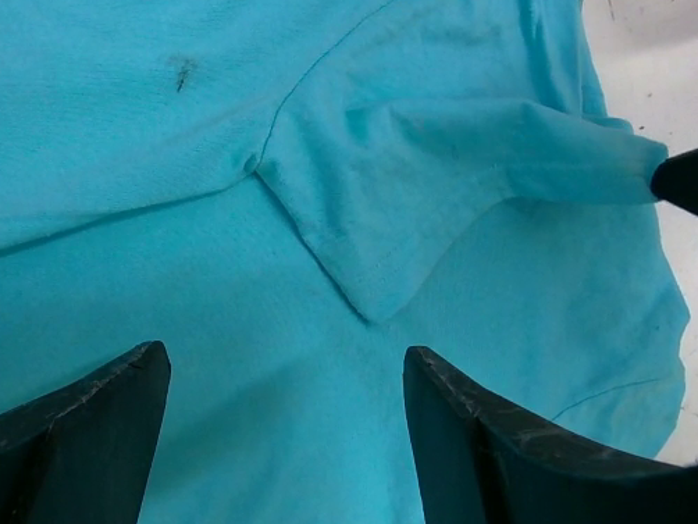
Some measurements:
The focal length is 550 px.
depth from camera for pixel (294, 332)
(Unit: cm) The camera is 19.9 cm from pixel (294, 332).
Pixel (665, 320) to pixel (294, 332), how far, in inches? Best guess: 8.0 in.
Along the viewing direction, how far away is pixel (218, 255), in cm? About 18.7 cm from the camera.
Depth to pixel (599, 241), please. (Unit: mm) Close to 284 mm.
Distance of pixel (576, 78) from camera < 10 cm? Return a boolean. false
